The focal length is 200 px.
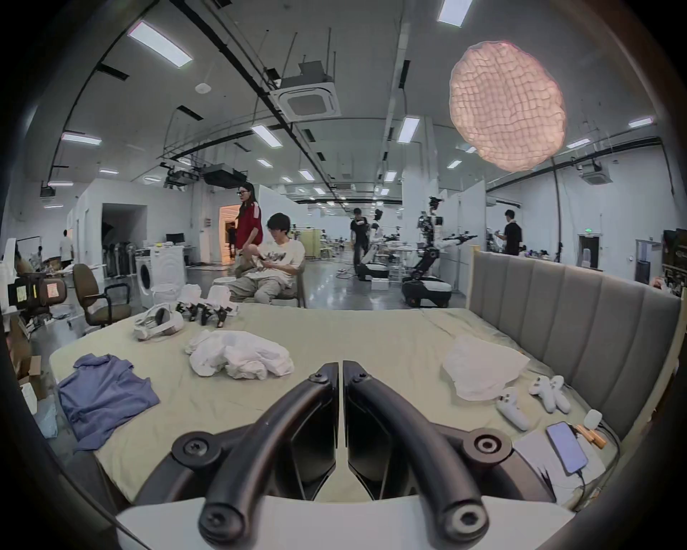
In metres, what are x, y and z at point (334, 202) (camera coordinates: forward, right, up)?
(7.434, -0.376, 2.768)

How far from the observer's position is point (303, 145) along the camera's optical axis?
5655 mm

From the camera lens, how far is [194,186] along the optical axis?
19.334 feet

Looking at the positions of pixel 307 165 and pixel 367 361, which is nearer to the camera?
pixel 367 361

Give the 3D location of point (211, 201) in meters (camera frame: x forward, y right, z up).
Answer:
(6.527, -5.158, 2.891)

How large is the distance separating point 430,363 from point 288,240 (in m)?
1.70

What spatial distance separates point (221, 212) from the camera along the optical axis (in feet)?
21.78

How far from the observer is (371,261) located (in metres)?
4.47

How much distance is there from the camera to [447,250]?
3779 mm

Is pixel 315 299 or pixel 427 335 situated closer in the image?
pixel 427 335

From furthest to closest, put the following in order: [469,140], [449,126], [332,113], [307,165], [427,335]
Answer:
[307,165]
[449,126]
[332,113]
[469,140]
[427,335]

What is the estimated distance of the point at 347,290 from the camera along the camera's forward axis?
3.61 meters

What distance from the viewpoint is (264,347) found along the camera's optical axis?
1.881 feet

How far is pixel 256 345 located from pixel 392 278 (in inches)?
157.83

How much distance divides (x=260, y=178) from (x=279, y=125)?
3628 mm

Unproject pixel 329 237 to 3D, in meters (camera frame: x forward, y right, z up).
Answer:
(7.241, -0.511, 1.369)

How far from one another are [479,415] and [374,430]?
1.645 feet

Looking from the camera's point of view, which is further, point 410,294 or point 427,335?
point 410,294

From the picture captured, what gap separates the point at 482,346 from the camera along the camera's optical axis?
0.53 m

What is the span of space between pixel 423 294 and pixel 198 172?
8.08 m

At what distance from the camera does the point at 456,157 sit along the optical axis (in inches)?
227.36

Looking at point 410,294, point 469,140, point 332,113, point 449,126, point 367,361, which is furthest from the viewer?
point 449,126

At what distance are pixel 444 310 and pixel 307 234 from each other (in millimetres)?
6497
